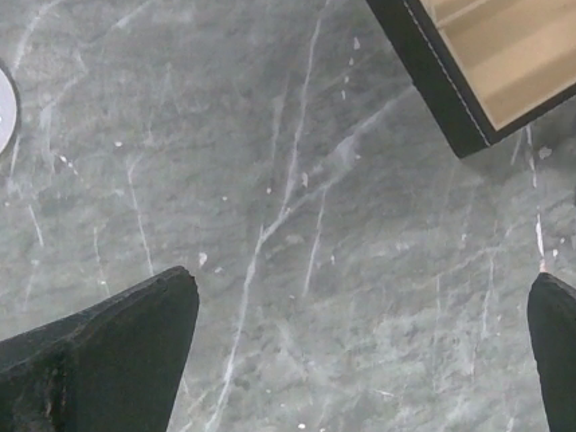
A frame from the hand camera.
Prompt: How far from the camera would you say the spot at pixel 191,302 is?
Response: 15.2 centimetres

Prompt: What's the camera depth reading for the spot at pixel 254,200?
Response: 31.4 centimetres

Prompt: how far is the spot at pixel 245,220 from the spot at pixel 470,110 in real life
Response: 13.0 centimetres

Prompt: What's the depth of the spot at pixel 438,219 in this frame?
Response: 32.1 centimetres

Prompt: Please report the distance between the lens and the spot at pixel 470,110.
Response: 27.9 centimetres

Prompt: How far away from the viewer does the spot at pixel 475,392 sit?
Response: 31.7 centimetres

